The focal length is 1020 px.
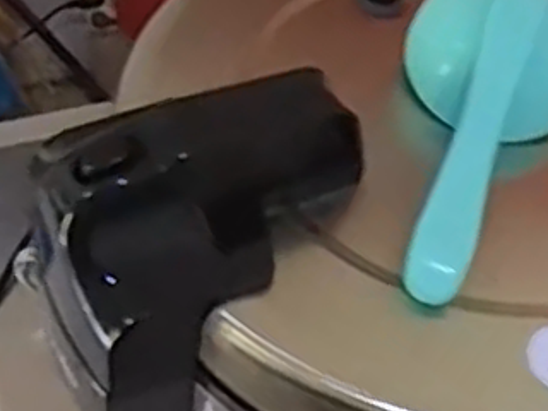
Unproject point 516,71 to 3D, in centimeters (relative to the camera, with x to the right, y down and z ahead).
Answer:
(11.1, -6.2, 46.8)

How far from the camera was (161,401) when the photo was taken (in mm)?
498

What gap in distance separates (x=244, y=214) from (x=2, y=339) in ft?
1.546

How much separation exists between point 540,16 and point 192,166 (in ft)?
0.597

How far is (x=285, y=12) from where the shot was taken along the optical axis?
580mm

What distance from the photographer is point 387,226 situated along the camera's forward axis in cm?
51.6

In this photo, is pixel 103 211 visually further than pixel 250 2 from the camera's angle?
No

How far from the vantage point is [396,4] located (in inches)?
22.88

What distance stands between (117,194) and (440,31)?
19.7 centimetres

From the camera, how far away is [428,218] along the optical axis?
1.472 ft

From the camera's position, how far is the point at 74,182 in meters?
0.428

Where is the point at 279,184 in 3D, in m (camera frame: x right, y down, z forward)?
(0.003, -0.010, 0.466)

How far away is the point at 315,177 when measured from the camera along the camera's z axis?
1.570 ft

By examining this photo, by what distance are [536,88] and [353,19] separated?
0.441 ft

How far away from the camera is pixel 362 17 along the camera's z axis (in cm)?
58.1

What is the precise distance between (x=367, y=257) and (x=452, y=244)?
0.223ft

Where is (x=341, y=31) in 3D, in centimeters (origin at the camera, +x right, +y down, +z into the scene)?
(3.8, -9.9, 57.7)

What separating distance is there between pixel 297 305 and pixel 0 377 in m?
0.400

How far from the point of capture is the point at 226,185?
1.468 feet
